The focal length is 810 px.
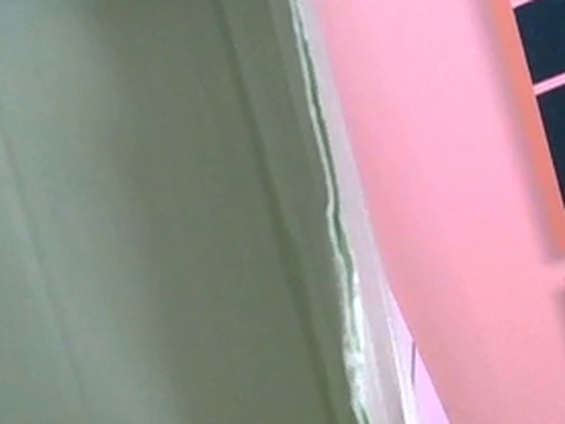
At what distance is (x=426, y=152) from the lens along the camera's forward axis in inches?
18.29

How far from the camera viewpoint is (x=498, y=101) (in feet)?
1.443

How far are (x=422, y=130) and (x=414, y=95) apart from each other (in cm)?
2.2

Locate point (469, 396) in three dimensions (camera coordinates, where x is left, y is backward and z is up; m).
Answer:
(-0.137, -0.578, -0.134)

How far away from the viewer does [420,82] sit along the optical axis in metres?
0.440

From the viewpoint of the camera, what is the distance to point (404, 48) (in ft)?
1.410

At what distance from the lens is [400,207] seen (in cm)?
48.7

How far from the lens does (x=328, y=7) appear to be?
1.384ft

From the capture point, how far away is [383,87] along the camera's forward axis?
1.457 feet

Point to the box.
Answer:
[37, 246]

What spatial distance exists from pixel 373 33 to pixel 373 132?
5.9cm

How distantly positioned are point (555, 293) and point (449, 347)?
0.275 ft

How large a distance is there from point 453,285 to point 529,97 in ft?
0.464

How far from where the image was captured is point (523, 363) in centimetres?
55.4

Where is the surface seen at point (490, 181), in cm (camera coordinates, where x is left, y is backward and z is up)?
(-12.4, -47.0, 1.8)
